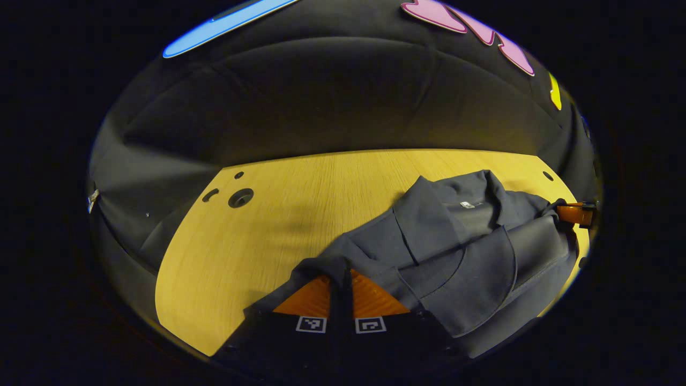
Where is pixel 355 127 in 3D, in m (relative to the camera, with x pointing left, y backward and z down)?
(-0.025, -0.287, -0.140)

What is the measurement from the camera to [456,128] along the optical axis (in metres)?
0.271

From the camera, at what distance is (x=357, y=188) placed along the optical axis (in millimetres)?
259

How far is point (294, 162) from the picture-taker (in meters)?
0.337

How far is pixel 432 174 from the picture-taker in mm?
271

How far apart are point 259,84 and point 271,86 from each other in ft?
0.069

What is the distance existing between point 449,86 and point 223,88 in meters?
0.369

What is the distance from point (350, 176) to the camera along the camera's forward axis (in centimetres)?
28.3

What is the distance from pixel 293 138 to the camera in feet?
0.992

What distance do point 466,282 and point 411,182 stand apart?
0.624ft

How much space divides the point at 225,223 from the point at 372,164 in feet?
0.909

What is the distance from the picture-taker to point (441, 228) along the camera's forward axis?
174 millimetres

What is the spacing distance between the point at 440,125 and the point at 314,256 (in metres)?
0.336

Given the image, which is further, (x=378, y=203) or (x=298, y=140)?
(x=298, y=140)

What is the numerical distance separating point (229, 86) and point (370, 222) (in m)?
0.314

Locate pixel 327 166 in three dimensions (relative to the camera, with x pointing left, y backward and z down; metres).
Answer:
(0.027, -0.315, -0.063)

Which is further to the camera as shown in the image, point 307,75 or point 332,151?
point 332,151

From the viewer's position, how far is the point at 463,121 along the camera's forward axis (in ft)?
0.820

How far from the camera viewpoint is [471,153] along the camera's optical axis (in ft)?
1.040

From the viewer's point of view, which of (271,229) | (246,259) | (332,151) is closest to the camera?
(246,259)

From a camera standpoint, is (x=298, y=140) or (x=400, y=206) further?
(x=298, y=140)

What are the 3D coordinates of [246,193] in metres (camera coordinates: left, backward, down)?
(0.172, -0.277, -0.006)

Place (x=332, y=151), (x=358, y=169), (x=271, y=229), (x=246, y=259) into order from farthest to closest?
(x=332, y=151)
(x=358, y=169)
(x=271, y=229)
(x=246, y=259)
